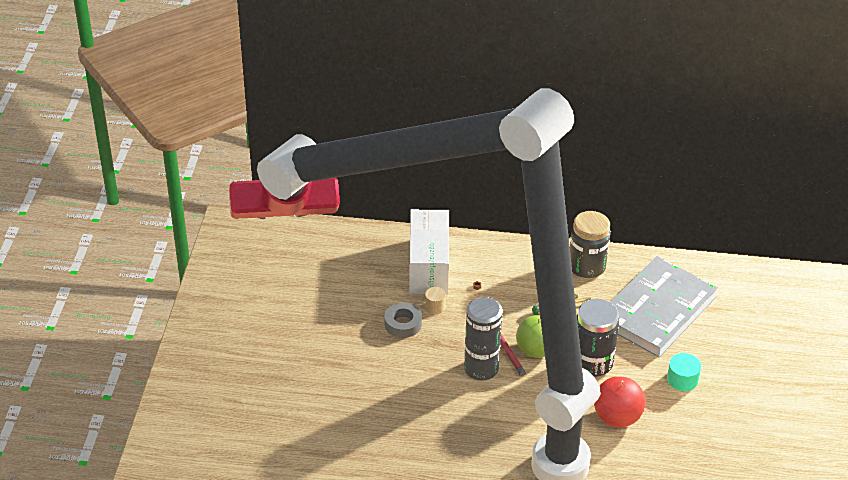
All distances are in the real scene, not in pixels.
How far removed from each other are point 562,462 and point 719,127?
880mm

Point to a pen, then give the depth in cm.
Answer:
(512, 357), 243.0 cm

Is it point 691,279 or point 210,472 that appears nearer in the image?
point 210,472

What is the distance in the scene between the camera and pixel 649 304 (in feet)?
8.20

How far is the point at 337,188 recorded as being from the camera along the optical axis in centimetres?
229.9

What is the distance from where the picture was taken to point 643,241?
121.28 inches

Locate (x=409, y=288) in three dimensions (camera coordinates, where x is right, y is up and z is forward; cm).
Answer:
(-2.3, -7.8, 255.1)

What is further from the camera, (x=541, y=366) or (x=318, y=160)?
(x=541, y=366)

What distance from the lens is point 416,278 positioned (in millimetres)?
2518

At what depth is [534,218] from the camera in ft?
6.50

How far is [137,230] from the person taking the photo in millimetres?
3701

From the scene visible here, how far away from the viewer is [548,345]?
210.7 centimetres

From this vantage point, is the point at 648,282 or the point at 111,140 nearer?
the point at 648,282

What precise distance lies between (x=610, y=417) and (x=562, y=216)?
1.452 feet

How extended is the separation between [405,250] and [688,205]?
663mm

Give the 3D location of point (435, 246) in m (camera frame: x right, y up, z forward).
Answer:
(0.018, -0.010, 2.523)

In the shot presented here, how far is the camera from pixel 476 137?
1.95m

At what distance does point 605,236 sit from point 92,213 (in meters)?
1.63
